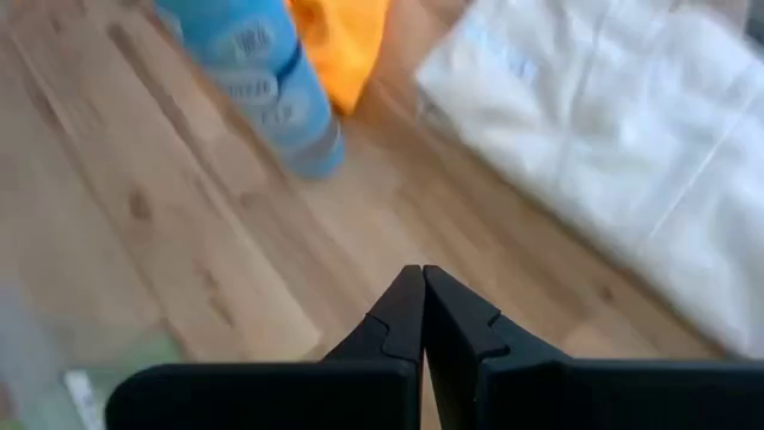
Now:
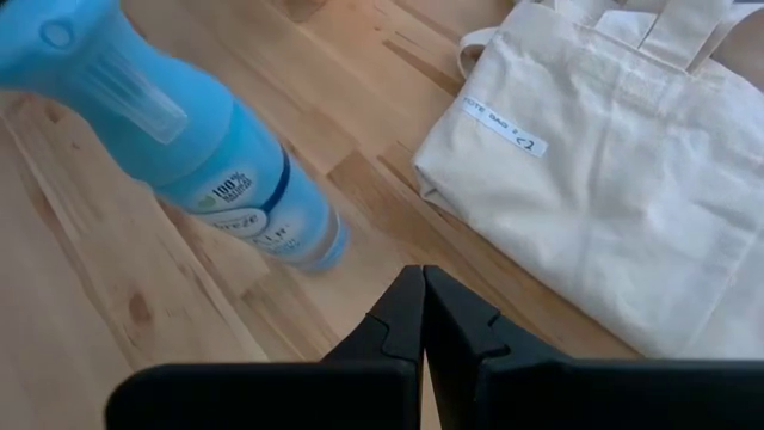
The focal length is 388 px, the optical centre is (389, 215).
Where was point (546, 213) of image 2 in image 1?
[531, 128]
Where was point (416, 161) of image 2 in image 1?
[415, 78]
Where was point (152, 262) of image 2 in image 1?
[153, 165]
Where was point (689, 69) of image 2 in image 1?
[672, 5]
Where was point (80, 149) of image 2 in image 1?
[83, 58]
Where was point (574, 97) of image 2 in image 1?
[566, 23]
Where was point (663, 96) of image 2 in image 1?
[645, 27]
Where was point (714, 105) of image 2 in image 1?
[690, 38]
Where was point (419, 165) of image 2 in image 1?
[419, 82]
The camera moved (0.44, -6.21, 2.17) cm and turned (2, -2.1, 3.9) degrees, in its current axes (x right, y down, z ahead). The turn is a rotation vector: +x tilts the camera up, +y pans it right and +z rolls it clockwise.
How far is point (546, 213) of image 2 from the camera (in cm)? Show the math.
Match in image 1: (531, 128)
Lens distortion: small
Without the rotation = (531, 128) rotated by (-2, 2.1, -3.9) degrees = (540, 131)
Parallax in y = 131 - 213 = -82 px
Pixels from centre = 131 - 215 = -84 px
Depth = (focal length · move down - pixels from centre · move ahead) / parallax = (388 · (-6.21) - (-84) · 2.17) / (-82) = (-2409.48 - (-182.28)) / (-82) = -2227.2 / (-82) = 27.2 cm
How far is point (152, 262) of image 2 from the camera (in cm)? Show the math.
Match in image 1: (153, 165)
Lens distortion: small
Without the rotation = (153, 165) rotated by (-2, 2.1, -3.9) degrees = (170, 195)
Parallax in y = 195 - 262 = -67 px
Pixels from centre = 195 - 215 = -20 px
Depth = (focal length · move down - pixels from centre · move ahead) / parallax = (388 · (-6.21) - (-20) · 2.17) / (-67) = (-2409.48 - (-43.4)) / (-67) = -2366.08 / (-67) = 35.3 cm
